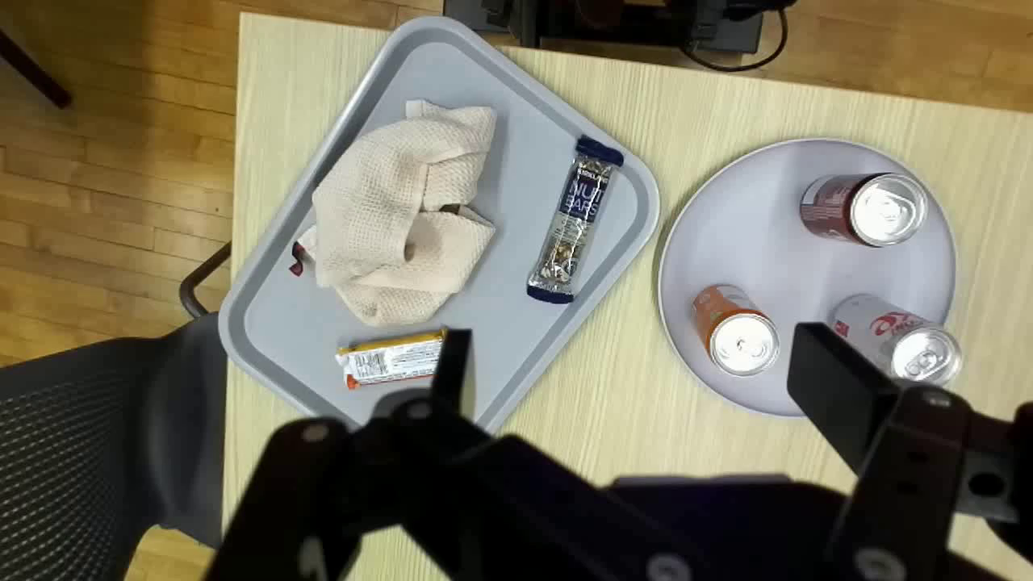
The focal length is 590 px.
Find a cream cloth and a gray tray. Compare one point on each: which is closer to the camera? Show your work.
Cream cloth: pixel (396, 252), depth ≈ 53.2 cm
Gray tray: pixel (288, 321), depth ≈ 62.1 cm
Compare the depths: 53.2 < 62.1
Closer to the camera: cream cloth
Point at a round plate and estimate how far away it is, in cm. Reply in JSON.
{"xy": [740, 240], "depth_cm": 55.6}
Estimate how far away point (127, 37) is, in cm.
132.6
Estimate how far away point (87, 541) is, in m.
0.849
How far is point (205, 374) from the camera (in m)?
0.997
